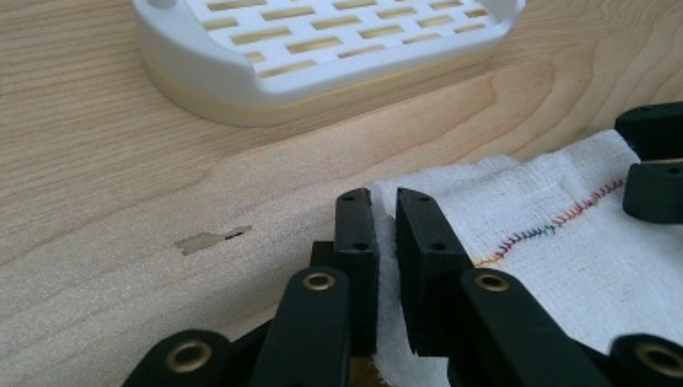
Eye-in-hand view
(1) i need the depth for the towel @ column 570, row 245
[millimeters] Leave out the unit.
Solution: 118
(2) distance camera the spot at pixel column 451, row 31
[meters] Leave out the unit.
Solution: 0.167
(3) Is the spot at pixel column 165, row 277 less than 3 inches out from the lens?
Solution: No.
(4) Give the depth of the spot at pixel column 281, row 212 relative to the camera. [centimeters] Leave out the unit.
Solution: 11.3
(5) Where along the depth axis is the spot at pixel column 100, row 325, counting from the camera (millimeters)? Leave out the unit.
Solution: 85
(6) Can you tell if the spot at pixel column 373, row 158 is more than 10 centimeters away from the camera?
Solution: Yes.
